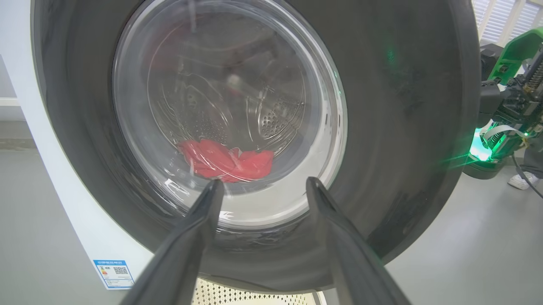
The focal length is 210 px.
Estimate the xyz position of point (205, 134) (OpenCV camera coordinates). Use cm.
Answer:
(-12.6, -5.5, 39.4)

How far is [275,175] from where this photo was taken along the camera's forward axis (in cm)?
39.7

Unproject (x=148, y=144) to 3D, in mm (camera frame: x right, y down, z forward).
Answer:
(-208, -31, 346)

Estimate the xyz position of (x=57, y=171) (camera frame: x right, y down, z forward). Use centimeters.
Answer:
(-34.7, 1.4, 31.8)

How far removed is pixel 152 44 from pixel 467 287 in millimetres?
989

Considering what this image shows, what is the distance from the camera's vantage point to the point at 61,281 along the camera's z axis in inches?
19.78

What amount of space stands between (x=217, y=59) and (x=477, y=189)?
151.0 cm

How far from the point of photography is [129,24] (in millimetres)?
257

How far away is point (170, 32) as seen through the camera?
0.922ft

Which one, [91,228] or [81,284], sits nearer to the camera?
[91,228]

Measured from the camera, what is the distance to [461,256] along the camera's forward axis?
27.62 inches

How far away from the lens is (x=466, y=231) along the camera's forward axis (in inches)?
32.24

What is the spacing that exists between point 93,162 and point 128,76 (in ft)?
0.45

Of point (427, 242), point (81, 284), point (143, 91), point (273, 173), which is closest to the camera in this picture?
point (143, 91)

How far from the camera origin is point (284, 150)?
0.40 m

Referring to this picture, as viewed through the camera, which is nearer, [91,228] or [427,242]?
[91,228]

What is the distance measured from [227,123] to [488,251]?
103.9cm

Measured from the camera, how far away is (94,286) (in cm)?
50.4

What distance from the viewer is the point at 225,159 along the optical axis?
412 millimetres

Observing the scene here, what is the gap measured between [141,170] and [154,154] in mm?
33

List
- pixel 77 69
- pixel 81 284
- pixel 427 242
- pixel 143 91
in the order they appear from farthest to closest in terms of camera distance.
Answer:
1. pixel 427 242
2. pixel 81 284
3. pixel 143 91
4. pixel 77 69

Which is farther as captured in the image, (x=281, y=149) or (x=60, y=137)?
(x=281, y=149)

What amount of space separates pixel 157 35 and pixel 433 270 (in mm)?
928
